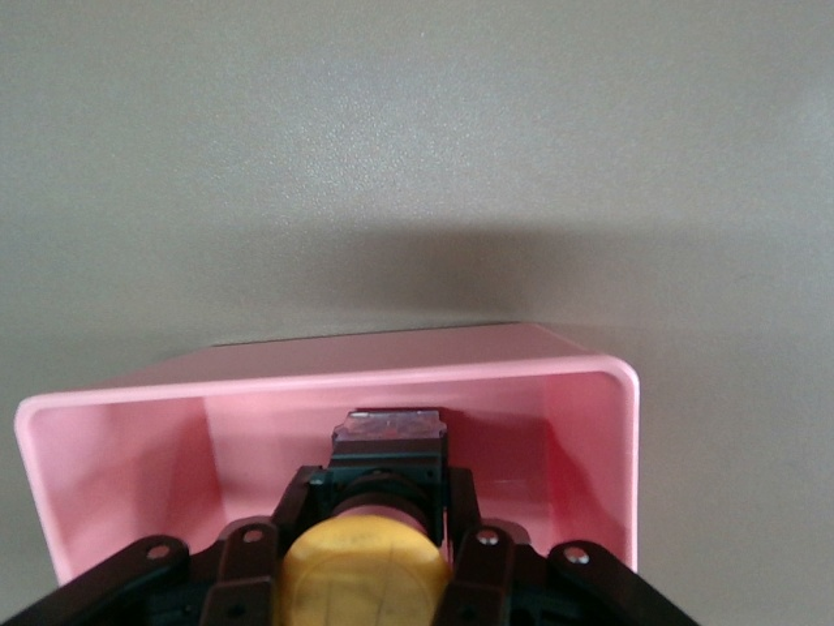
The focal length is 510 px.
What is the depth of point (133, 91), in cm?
17.1
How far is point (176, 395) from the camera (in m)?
0.120
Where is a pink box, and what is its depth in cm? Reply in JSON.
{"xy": [594, 431], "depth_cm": 13.9}
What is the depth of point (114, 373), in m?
0.191
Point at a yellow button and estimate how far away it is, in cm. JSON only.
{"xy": [361, 570], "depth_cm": 10.7}
